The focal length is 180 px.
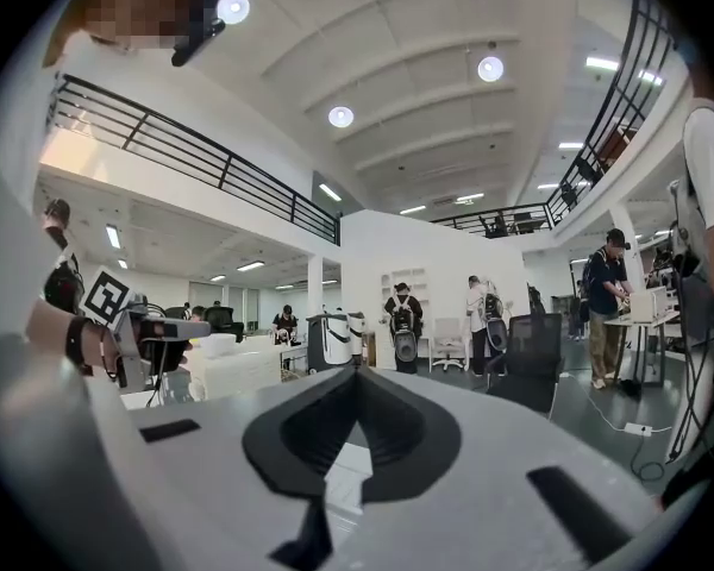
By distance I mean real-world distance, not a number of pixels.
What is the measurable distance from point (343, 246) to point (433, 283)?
8.310 feet

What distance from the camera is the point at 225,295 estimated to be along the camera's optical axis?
19.278 feet

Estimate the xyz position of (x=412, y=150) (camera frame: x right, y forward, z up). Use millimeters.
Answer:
(1842, 4880, 4452)

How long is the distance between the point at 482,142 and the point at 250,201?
6.932m

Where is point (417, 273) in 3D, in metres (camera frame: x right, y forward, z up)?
(1.234, 3.551, 0.252)

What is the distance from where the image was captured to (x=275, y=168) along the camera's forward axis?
328.3 cm

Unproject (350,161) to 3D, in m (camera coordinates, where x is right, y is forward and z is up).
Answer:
(-0.236, 5.633, 4.493)

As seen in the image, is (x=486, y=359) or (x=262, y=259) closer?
(x=486, y=359)

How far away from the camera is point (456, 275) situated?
3.254m

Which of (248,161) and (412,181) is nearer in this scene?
(248,161)

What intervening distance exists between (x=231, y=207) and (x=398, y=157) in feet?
18.335

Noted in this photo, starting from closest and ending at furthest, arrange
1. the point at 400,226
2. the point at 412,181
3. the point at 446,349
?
the point at 446,349 < the point at 400,226 < the point at 412,181

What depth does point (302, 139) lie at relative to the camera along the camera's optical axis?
366.5 centimetres

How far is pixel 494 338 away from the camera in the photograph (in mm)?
2208

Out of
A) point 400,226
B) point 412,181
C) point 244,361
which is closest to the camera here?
point 244,361

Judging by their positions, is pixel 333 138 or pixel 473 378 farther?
pixel 333 138

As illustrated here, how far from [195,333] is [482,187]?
9072 mm

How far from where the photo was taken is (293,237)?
333.3 cm

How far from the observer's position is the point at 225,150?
215.0 cm

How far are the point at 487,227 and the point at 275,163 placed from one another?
6155mm

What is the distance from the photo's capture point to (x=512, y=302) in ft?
8.920

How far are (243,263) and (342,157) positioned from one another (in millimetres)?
4710

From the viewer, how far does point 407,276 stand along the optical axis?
3.633 meters
